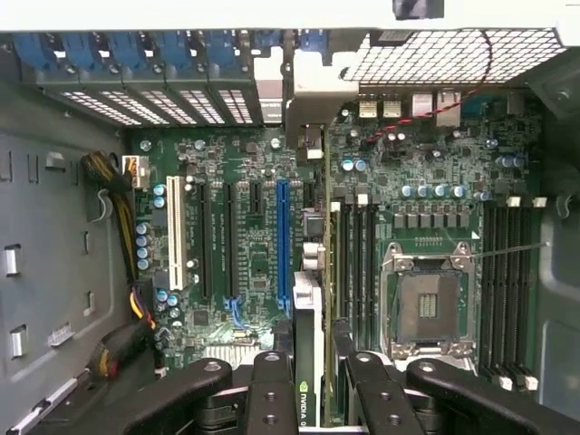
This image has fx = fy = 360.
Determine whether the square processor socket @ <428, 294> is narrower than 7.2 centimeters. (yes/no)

Yes

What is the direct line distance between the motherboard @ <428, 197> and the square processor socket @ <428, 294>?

Around 7.8 centimeters

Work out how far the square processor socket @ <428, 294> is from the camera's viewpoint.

Around 28.5 centimeters

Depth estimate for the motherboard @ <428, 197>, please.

Around 28.1 centimeters

